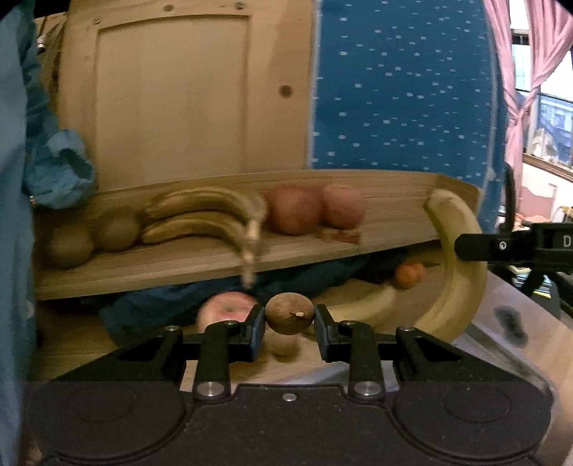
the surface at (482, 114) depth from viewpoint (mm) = 396
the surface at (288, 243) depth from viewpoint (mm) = 311
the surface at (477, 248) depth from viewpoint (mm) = 127
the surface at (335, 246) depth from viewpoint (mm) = 315
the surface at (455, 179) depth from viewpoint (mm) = 425
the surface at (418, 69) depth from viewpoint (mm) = 344
